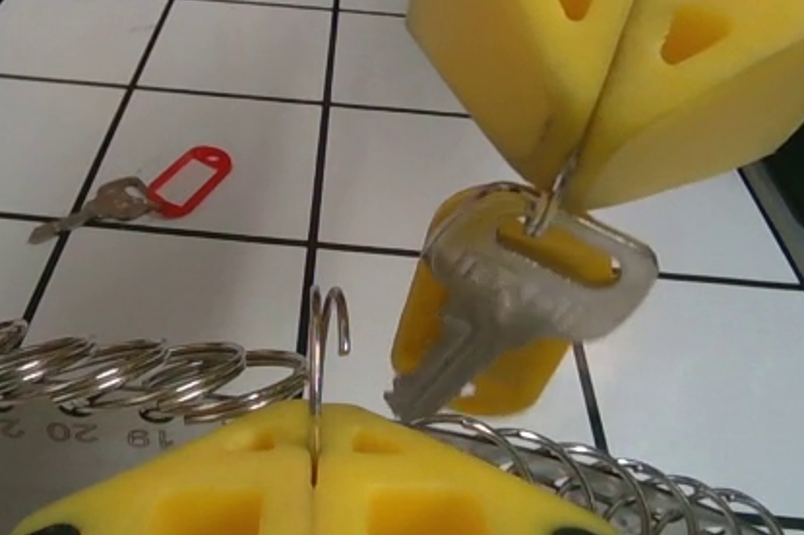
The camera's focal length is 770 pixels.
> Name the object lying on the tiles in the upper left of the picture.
It is a metal key with a red plastic tag.
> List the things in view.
Two keys, red tag, yellow tag, yellow gripper fingers, metal hooks, metal rings, white tiles
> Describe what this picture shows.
A yellow gripper with metal hooks holds a key with a yellow tag above white tiles, where a key with a red tag lies near a row of metal rings.
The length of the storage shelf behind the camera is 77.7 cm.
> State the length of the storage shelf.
The storage shelf is 77.7 cm long.
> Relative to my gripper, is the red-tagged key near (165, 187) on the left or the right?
Left.
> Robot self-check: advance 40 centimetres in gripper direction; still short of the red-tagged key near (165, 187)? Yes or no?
No.
